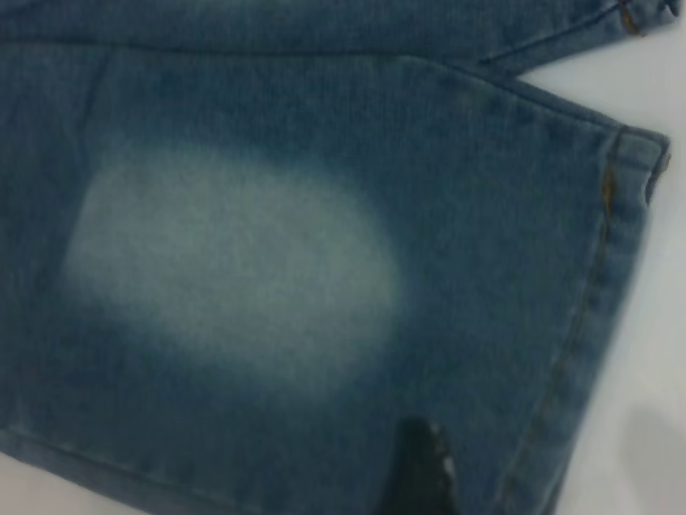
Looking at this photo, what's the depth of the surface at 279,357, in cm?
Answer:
33.8 centimetres.
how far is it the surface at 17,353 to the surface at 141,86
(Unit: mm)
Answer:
146 millimetres.
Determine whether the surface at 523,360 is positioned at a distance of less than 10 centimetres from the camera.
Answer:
Nope.
